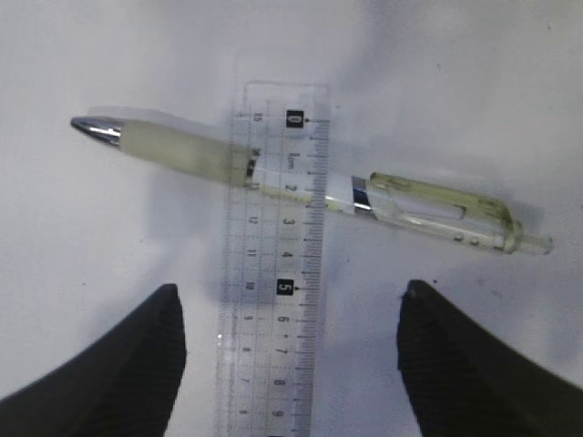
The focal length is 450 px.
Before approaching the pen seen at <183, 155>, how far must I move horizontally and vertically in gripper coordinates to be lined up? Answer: 3.1 centimetres to the left; 3.0 centimetres up
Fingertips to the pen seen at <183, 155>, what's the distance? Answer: roughly 5.2 centimetres
